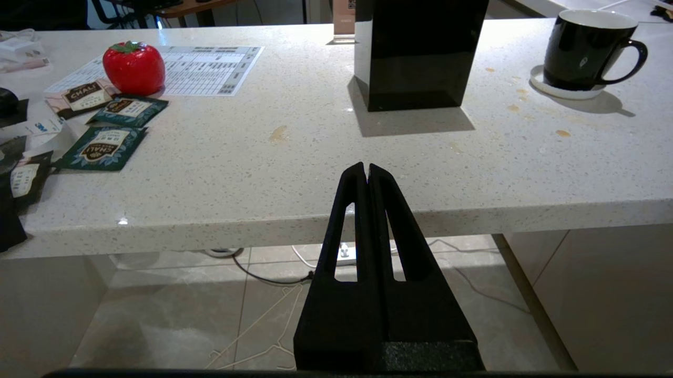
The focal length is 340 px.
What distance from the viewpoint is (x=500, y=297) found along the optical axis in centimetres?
123.3

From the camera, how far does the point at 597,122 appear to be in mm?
455

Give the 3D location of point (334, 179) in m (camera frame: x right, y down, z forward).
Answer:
(-0.006, -0.011, 0.376)

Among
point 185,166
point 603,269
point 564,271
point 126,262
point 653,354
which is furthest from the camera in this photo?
point 126,262

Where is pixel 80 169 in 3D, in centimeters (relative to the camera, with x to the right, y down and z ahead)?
(-30.0, -2.3, 38.8)

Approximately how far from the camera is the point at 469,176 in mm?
379

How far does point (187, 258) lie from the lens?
1369 millimetres

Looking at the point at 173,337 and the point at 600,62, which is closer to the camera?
the point at 600,62

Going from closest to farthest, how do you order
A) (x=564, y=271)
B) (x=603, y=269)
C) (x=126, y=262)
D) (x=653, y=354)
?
(x=653, y=354)
(x=603, y=269)
(x=564, y=271)
(x=126, y=262)

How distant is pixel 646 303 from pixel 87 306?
1595 millimetres

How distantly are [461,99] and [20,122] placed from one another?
1.982ft

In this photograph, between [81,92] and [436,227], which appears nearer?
[436,227]

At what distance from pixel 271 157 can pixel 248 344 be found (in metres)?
0.934

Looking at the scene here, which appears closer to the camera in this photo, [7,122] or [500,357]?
[7,122]

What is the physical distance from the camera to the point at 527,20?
79.1 cm

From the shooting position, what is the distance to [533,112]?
1.564 feet

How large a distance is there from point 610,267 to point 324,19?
1633 mm

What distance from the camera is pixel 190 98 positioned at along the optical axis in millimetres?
520

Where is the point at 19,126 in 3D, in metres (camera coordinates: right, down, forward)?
(-0.412, -0.080, 0.432)

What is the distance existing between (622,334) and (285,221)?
36.55 inches

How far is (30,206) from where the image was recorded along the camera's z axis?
0.352m

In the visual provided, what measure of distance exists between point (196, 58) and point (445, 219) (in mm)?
556

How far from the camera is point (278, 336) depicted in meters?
1.146
